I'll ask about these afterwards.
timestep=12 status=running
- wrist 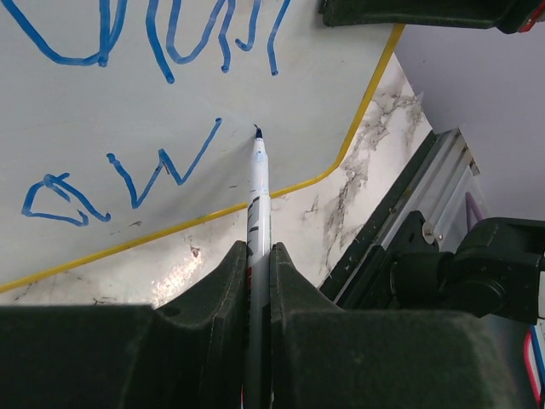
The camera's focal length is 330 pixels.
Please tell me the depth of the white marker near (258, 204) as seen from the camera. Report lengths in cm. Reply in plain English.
The white marker near (258, 204) lies at roughly 13.8 cm from the camera.

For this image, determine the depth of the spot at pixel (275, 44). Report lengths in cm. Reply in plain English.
In this image, the depth of the spot at pixel (275, 44) is roughly 12.3 cm.

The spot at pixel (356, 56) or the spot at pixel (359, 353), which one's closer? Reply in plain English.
Of the two, the spot at pixel (359, 353) and the spot at pixel (356, 56), the one nearest the camera is the spot at pixel (359, 353).

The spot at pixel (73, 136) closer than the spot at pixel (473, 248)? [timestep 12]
yes

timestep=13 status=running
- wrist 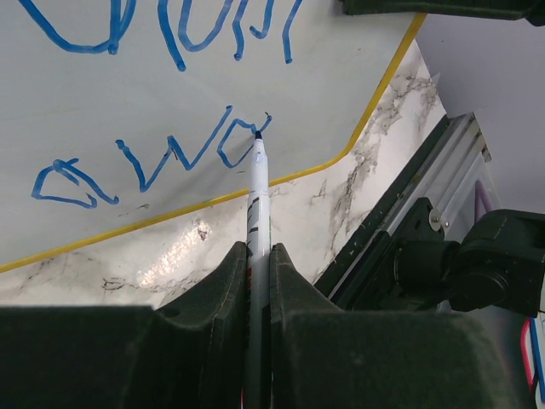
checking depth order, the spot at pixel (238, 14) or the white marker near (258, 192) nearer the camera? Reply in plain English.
When the spot at pixel (238, 14) and the white marker near (258, 192) are compared by distance to the camera, the closer is the spot at pixel (238, 14).

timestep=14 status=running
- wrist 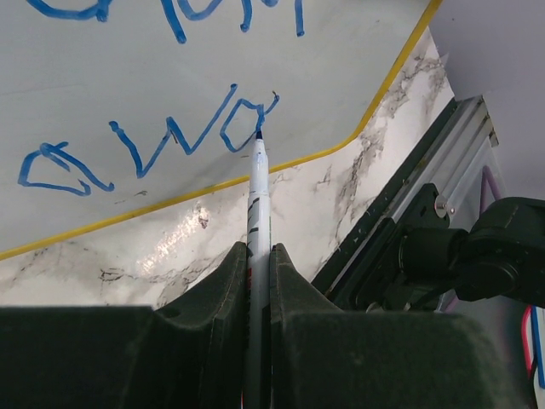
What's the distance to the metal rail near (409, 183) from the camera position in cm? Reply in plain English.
Measured from the camera, the metal rail near (409, 183) is 40.9 cm away.

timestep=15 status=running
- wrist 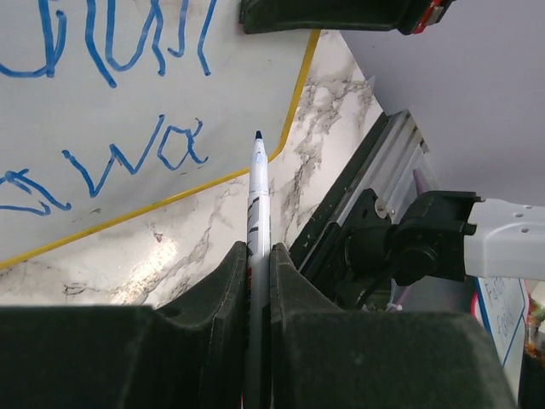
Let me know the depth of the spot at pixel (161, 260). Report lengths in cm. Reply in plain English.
From the viewpoint of this photo, the spot at pixel (161, 260) is 26.7 cm away.

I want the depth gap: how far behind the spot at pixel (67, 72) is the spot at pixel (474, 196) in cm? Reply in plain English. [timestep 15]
Depth-wise, the spot at pixel (474, 196) exceeds the spot at pixel (67, 72) by 20.2 cm.

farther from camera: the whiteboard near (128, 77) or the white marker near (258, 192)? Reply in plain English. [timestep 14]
Of the whiteboard near (128, 77) and the white marker near (258, 192), the one with the larger depth is the white marker.

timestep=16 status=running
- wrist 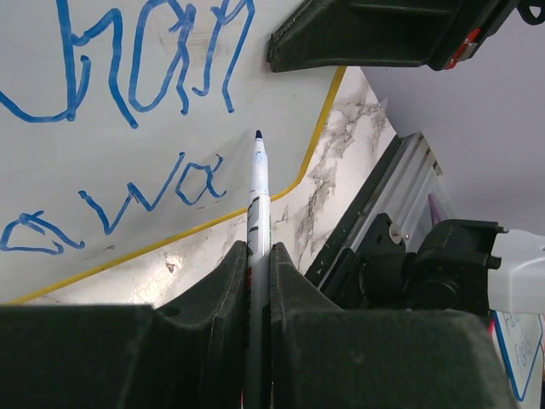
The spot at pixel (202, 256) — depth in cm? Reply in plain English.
The estimated depth of the spot at pixel (202, 256) from the camera is 27.9 cm.

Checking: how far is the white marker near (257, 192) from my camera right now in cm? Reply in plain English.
The depth at the white marker near (257, 192) is 14.0 cm.

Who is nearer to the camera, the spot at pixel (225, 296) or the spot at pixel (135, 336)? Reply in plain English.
Weighing the spot at pixel (225, 296) against the spot at pixel (135, 336) for camera distance, the nearer is the spot at pixel (135, 336).

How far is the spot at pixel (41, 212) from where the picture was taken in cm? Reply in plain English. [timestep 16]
The z-distance from the camera to the spot at pixel (41, 212) is 13.5 cm.

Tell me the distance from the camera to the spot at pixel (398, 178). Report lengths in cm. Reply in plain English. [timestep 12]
Along the camera's viewing axis, the spot at pixel (398, 178) is 43.5 cm out.

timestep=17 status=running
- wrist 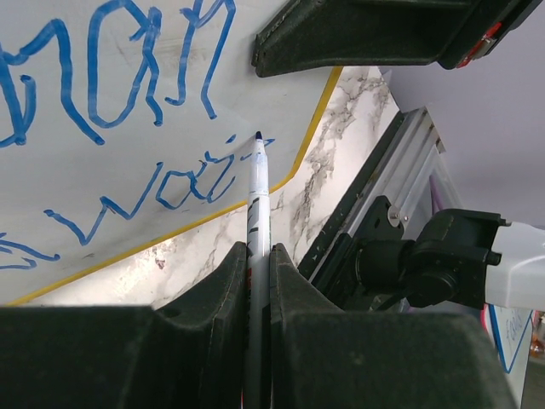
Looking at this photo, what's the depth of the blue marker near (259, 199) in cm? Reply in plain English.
The camera sees the blue marker near (259, 199) at a depth of 13.8 cm.

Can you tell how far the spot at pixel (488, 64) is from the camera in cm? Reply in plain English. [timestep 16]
From the lens, the spot at pixel (488, 64) is about 46.2 cm away.

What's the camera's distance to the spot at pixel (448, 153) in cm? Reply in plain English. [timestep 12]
As far as I can tell, the spot at pixel (448, 153) is 52.9 cm from the camera.

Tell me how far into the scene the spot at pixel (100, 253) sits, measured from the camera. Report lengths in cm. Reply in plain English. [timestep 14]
The distance between the lens and the spot at pixel (100, 253) is 20.0 cm.

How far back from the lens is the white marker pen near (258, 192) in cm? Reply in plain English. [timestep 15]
The white marker pen near (258, 192) lies at roughly 14.0 cm from the camera.

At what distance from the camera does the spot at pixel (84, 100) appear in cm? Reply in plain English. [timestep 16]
The range from the camera to the spot at pixel (84, 100) is 10.9 cm.

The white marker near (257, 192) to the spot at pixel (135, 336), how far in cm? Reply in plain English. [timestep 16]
The 3D distance between the white marker near (257, 192) and the spot at pixel (135, 336) comes to 10.8 cm.

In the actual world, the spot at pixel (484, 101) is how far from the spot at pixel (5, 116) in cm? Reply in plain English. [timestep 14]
Going straight from the spot at pixel (484, 101) to the spot at pixel (5, 116) covers 60.5 cm.

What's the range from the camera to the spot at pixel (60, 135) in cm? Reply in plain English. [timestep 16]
As far as I can tell, the spot at pixel (60, 135) is 11.3 cm from the camera.

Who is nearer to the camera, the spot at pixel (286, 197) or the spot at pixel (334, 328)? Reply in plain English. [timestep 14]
In the comparison between the spot at pixel (286, 197) and the spot at pixel (334, 328), the closer to the camera is the spot at pixel (334, 328).

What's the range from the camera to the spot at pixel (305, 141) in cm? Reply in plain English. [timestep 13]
The depth at the spot at pixel (305, 141) is 18.7 cm.

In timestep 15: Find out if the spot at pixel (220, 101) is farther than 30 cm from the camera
no

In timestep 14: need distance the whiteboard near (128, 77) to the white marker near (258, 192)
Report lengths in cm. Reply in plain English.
Between the whiteboard near (128, 77) and the white marker near (258, 192), the distance is 6.4 cm.

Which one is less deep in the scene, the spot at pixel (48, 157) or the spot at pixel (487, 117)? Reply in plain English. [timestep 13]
Comparing how far the spot at pixel (48, 157) and the spot at pixel (487, 117) are from the camera, the nearer is the spot at pixel (48, 157).

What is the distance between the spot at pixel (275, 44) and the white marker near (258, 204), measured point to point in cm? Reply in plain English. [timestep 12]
The distance from the spot at pixel (275, 44) to the white marker near (258, 204) is 6.2 cm.

